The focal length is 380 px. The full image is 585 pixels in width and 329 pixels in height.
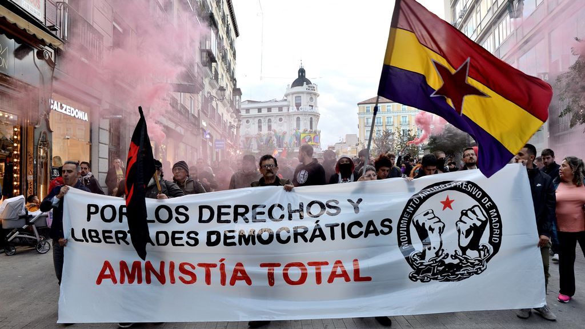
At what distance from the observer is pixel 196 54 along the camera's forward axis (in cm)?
2447

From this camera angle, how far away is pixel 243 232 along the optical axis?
12.5 feet

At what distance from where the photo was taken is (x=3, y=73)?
26.4ft

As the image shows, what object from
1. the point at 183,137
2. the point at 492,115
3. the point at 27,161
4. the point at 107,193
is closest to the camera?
the point at 492,115

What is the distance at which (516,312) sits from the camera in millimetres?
4027

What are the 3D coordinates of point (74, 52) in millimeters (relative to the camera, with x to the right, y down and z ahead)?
(-5979, -3079, 10477)

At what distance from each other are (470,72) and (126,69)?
12.7 meters

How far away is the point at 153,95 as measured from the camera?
15109 millimetres

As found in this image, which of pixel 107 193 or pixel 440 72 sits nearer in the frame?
pixel 440 72

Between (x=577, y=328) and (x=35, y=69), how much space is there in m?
11.0

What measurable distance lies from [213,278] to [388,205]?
6.16 feet

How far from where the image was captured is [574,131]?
15.1 meters

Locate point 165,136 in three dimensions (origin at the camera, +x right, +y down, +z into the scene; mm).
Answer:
(-6168, -1372, 18531)

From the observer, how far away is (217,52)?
32250mm

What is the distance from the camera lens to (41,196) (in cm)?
937

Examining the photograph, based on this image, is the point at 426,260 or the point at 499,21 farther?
the point at 499,21

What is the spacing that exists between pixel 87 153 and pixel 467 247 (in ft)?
37.5

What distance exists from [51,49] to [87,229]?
7897 mm

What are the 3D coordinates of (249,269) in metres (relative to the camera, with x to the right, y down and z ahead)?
(-0.42, 1.03, 3.72)

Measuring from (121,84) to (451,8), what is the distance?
3666 centimetres

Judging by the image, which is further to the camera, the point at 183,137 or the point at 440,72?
the point at 183,137

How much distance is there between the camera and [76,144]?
36.8ft

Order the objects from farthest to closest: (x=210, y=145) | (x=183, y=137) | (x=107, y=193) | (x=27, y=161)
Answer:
(x=210, y=145)
(x=183, y=137)
(x=107, y=193)
(x=27, y=161)
